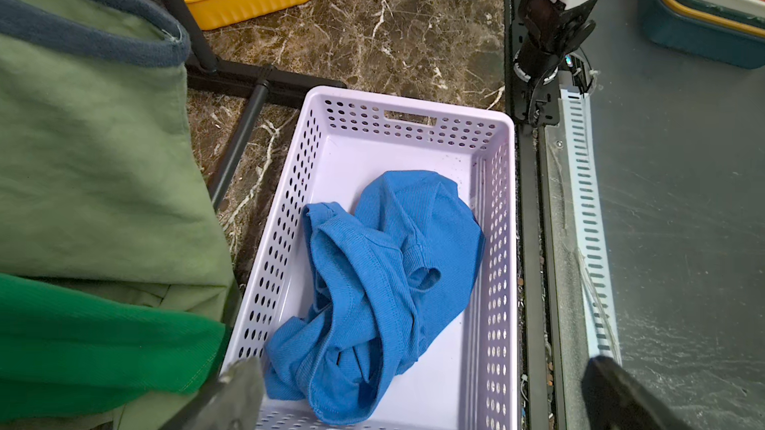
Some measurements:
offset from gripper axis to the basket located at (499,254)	Right 9.0 cm / down 15.3 cm
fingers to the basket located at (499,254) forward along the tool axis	24.2 cm
